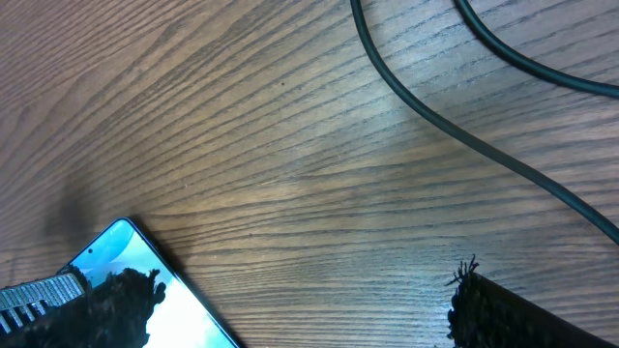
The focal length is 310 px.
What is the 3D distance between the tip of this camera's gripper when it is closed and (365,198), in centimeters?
9.5

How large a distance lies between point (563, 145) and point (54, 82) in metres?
0.353

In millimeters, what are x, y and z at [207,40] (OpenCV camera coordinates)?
(-63, -84, 199)

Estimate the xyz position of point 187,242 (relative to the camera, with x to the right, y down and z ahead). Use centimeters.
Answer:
(-9.1, 5.3, 23.8)

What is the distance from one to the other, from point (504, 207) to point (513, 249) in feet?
0.075

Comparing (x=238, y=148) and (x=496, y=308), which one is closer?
(x=496, y=308)

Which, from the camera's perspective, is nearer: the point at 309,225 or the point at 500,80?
the point at 500,80

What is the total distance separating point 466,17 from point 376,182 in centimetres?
9.1

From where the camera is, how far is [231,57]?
0.641ft

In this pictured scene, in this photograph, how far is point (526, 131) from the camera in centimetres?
14.7

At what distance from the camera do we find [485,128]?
0.153 m

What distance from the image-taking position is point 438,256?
0.173 meters

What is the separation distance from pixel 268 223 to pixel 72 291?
4.32 inches

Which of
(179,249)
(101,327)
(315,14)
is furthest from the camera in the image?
(179,249)

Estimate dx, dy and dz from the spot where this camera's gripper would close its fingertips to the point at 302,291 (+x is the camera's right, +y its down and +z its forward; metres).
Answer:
(-0.003, 0.044, 0.114)

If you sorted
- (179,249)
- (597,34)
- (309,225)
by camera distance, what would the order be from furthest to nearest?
(179,249) → (309,225) → (597,34)

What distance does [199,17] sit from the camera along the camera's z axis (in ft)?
0.651

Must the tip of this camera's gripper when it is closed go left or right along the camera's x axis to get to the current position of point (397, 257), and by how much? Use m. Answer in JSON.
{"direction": "right", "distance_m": 0.052}

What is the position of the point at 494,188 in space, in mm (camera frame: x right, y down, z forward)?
(94, 8, 156)

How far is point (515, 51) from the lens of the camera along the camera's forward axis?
0.463 ft

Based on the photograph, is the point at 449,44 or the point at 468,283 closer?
the point at 468,283

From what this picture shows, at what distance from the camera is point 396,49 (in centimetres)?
16.1

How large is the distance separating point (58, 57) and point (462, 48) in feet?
0.971

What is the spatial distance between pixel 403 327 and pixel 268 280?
3.61 inches

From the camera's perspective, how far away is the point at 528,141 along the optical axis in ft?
0.483

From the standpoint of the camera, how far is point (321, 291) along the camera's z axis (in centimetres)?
20.3

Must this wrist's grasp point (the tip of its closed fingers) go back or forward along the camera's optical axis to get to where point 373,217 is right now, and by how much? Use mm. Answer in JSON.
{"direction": "forward", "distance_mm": 87}
